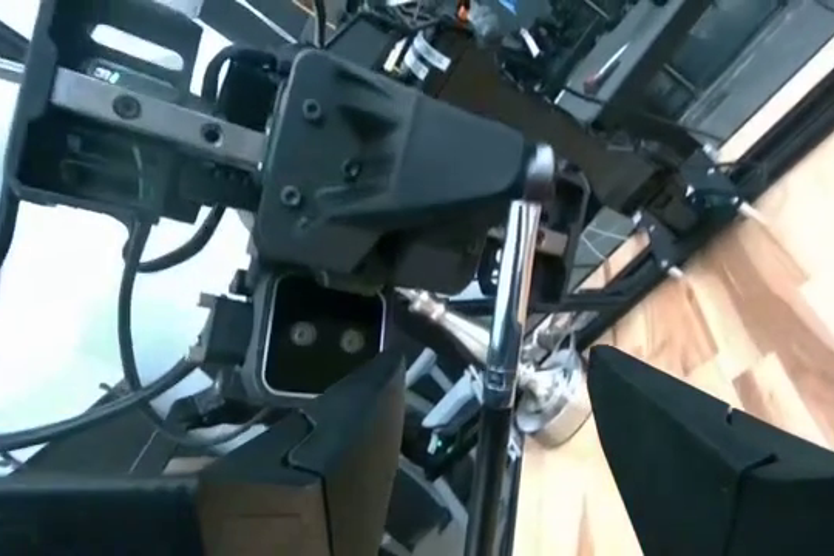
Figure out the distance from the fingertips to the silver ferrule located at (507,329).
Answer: 0.008 m
